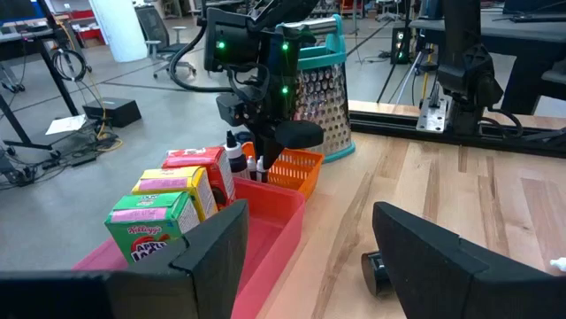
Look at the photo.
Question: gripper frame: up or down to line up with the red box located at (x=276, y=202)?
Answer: Down

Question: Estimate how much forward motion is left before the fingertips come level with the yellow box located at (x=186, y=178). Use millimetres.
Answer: 189 mm

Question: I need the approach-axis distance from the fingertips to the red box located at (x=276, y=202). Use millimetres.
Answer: 256 mm

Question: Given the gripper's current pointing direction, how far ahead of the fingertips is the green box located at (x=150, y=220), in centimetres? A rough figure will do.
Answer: 14 cm

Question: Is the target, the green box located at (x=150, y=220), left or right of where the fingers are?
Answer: Left

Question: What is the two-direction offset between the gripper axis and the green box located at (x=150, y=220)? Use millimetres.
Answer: Left: 137 mm / down: 87 mm

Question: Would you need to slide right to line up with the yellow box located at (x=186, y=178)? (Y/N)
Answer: N

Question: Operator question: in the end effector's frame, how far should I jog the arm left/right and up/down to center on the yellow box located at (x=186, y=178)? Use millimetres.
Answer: Left: 119 mm / down: 68 mm

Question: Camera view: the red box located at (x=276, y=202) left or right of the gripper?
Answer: Left

